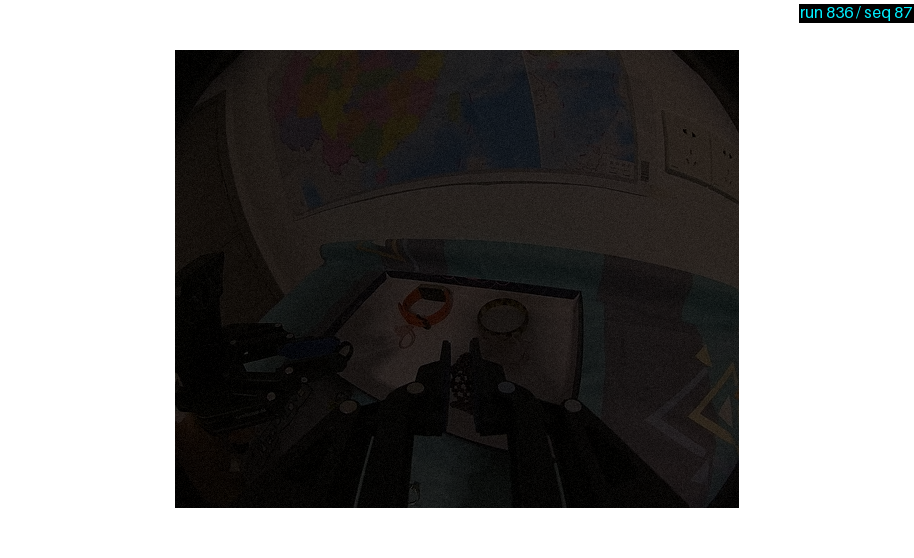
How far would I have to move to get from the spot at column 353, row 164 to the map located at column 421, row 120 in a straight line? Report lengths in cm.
18.5
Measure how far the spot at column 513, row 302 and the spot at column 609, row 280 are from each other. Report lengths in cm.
15.1
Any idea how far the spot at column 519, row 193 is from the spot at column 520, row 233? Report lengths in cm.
6.0
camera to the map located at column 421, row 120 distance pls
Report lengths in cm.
24.6
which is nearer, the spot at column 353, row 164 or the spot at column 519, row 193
spot at column 519, row 193
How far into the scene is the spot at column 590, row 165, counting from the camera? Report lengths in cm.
20.0
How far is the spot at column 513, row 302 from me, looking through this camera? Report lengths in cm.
26.6
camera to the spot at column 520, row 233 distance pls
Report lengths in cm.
30.5
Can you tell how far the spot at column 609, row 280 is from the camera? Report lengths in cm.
25.6
